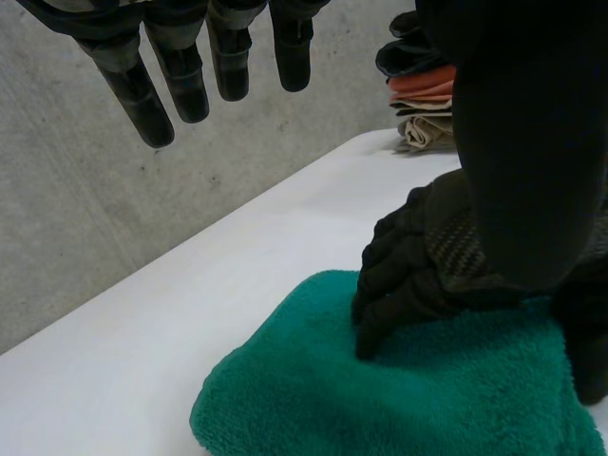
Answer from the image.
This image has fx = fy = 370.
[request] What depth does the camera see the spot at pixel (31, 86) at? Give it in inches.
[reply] Estimated at 21.2 in.
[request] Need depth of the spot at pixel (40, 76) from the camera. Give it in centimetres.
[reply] Looks like 54.5 cm.
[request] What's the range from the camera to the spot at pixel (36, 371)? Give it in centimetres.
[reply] 45.6 cm from the camera.
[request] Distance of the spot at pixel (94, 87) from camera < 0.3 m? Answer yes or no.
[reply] No.
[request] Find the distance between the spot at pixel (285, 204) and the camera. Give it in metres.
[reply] It's 0.681 m away.
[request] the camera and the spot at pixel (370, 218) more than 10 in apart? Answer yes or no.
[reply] Yes.
